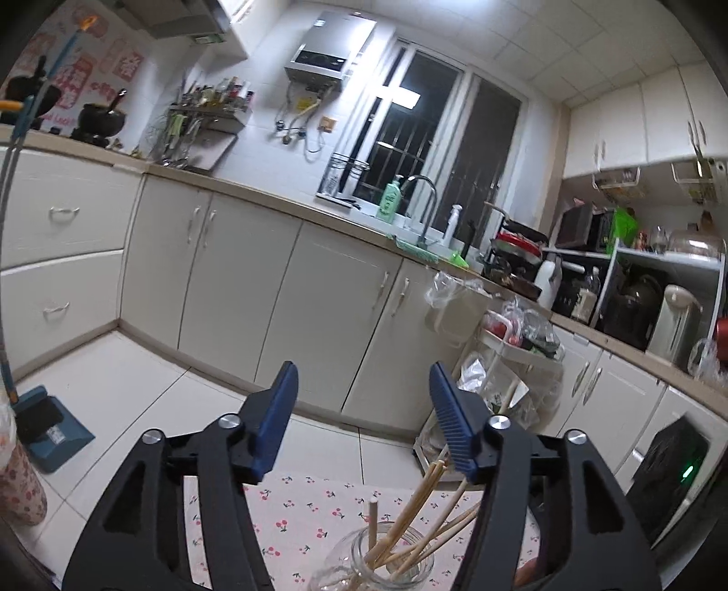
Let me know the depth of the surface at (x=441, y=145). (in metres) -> The surface at (x=441, y=145) sits about 1.520 metres away.
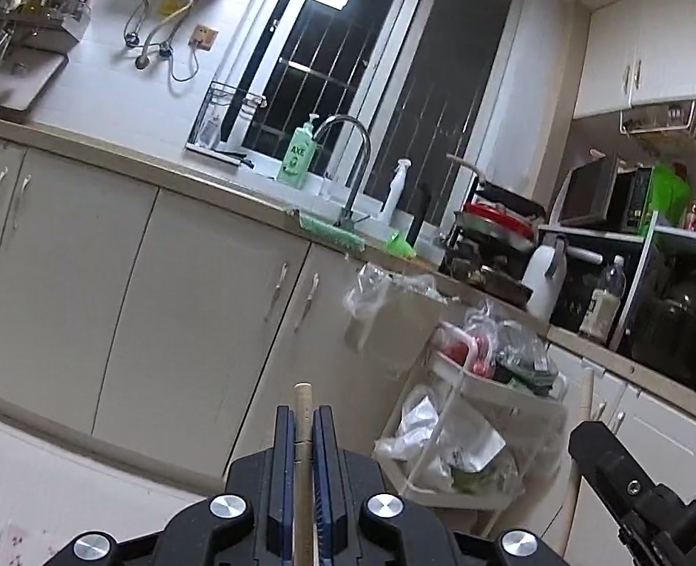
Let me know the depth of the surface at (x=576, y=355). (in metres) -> The surface at (x=576, y=355) sits about 1.067 metres away.
